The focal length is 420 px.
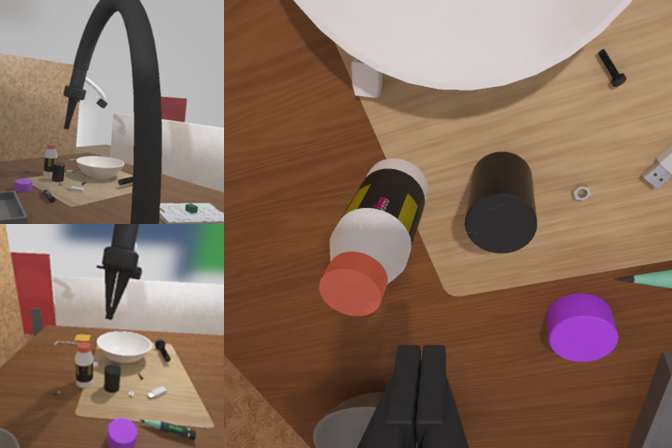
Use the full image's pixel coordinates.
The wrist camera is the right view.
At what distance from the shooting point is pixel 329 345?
0.389 metres

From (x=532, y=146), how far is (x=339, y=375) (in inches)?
11.60

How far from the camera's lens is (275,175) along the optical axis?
0.964 feet

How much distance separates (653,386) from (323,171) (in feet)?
1.060

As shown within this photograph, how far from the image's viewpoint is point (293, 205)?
306 millimetres

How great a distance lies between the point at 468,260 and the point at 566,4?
182mm

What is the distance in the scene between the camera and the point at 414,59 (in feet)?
0.653

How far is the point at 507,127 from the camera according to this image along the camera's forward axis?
25.5cm

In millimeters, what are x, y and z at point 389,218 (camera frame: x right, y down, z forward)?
(-31, -3, 221)

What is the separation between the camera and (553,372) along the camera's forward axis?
0.375 metres

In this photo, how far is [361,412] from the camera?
1.433ft

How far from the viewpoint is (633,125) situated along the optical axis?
246 millimetres

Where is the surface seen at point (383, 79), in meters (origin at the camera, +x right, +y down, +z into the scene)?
(-0.038, -0.085, 0.247)

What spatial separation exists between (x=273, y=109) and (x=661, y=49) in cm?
22.8

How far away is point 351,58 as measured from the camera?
9.56 inches

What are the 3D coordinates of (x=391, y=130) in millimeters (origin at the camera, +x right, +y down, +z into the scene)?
(-36, -59, 264)
